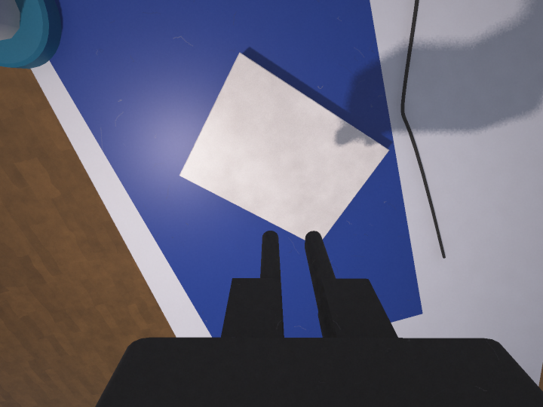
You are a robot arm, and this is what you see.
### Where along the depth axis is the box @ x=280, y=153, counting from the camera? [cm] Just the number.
29.3

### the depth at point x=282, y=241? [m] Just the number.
0.361

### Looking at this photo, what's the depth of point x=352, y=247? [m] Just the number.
0.368

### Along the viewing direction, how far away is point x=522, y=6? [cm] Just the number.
27.0

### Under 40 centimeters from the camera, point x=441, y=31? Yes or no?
Yes

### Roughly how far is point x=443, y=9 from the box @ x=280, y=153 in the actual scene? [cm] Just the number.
20.5

